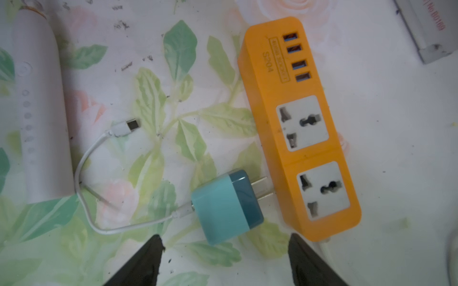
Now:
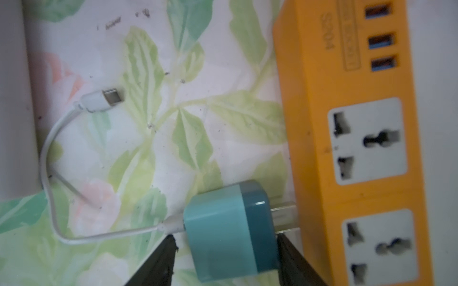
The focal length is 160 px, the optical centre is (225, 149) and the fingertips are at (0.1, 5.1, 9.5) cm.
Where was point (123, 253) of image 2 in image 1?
[143, 237]
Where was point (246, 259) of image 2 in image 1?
[240, 222]
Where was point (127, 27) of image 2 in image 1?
[137, 68]
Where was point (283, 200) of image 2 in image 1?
[261, 176]
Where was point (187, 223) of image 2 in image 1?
[194, 203]
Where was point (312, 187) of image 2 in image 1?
[275, 157]
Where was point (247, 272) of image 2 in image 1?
[243, 230]
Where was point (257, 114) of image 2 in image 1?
[234, 117]
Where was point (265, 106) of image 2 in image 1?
[239, 112]
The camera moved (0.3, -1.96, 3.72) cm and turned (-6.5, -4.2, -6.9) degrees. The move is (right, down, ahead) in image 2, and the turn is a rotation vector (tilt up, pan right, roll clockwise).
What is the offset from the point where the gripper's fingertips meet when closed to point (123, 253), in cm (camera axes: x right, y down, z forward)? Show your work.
Match in image 1: (143, 237)
Lens distortion: small
With the camera's turn undone = (143, 237) rotated by (6.5, 4.2, 6.9) degrees = (153, 203)
Disparity in y = 203 − 253 = -50 px
Pixels from centre = 203 − 149 = 54 px
Depth = (focal length × move down − pixels from centre × move ahead) / disparity = (160 × (-1.96) − 54 × 3.72) / (-50) = (-313.6 − 200.88) / (-50) = -514.48 / (-50) = 10.3 cm
Right of the camera ≈ -6.5 cm
Down from the camera ≈ 6.2 cm
Offset = (right, down, depth) − fingertips = (-6.5, 6.2, 10.3) − (0.1, 5.1, 9.5) = (-6.6, 1.1, 0.8) cm
Between the fingers? no
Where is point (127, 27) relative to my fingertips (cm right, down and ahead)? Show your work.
Match in image 1: (137, 68)
Lens distortion: small
With the camera's turn undone = (137, 68) rotated by (6.5, 4.2, 6.9) degrees = (158, 37)
Disparity in x = 158 − 127 = 31 px
Pixels from centre = 158 − 225 = -67 px
Depth = (focal length × move right − pixels from centre × move ahead) / disparity = (160 × 0.3 − (-67) × 3.72) / 31 = (48 − (-249.24)) / 31 = 297.24 / 31 = 9.6 cm
Right of the camera ≈ -5.8 cm
Down from the camera ≈ -6.8 cm
Offset = (right, down, depth) − fingertips = (-5.8, -6.8, 9.6) − (0.1, 5.1, 9.5) = (-5.9, -11.9, 0.1) cm
Between the fingers? no
